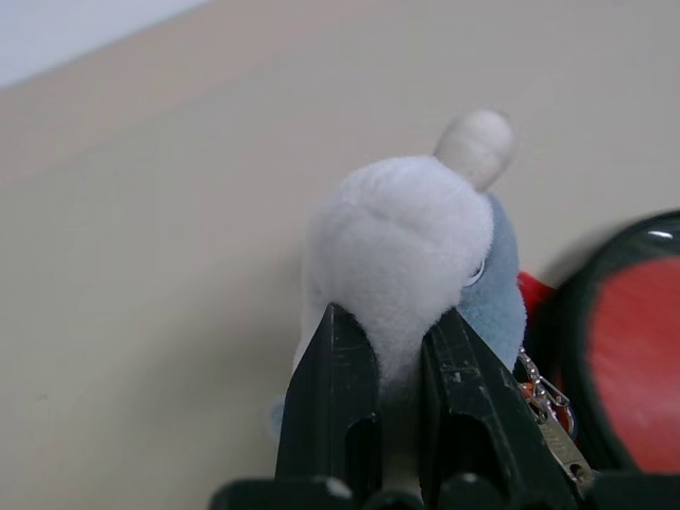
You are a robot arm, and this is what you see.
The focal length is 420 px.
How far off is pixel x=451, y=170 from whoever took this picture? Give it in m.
Estimated at 0.082 m.
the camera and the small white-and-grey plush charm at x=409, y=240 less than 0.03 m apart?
no
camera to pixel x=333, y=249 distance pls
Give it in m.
I'd say 0.080 m.
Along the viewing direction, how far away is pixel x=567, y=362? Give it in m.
Roughly 0.156 m.
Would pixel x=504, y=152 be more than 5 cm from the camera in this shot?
yes
